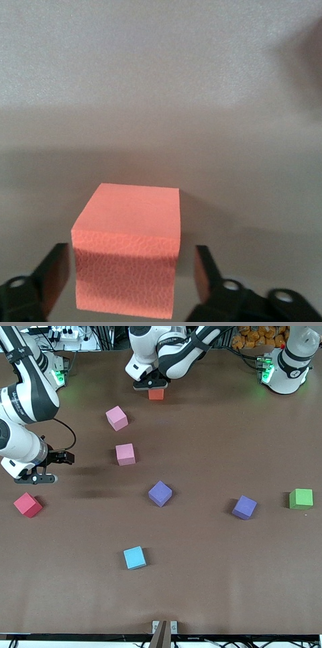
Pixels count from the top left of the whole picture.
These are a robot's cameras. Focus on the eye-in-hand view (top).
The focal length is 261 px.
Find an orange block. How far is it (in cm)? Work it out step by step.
Location: (127, 251)
Edge pixels: (72, 246), (178, 254)
Size in pixels = √((178 - 72)² + (254 - 246)²) = 106 px
Physical size ≈ 5.7 cm
Distance from the camera = focal length · physical size / size in pixels = 261 · 5.7 / 106 = 14.0 cm
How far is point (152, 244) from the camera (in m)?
0.136
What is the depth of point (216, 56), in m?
0.164
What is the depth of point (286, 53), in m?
0.163
